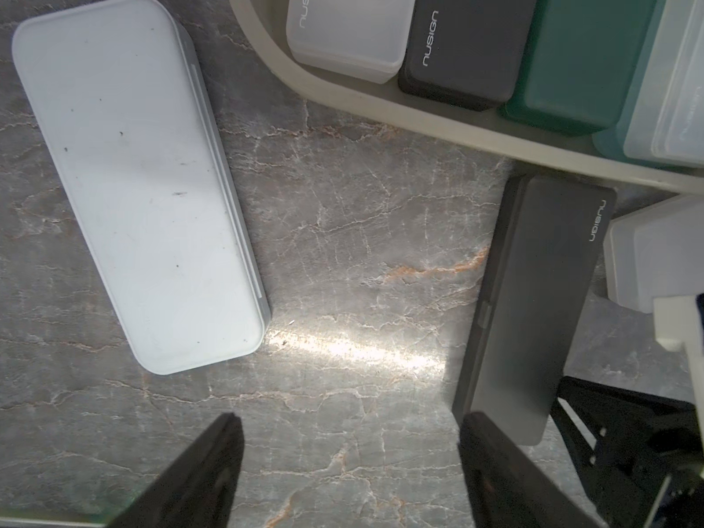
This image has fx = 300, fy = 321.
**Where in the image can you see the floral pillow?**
There isn't a floral pillow in this view.

**Distance of the dark grey pencil case near (533, 297) from the lens? Answer in a sentence.**
I'd say 22.0 centimeters.

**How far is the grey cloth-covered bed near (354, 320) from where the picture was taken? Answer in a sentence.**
No grey cloth-covered bed in view, so I can't say.

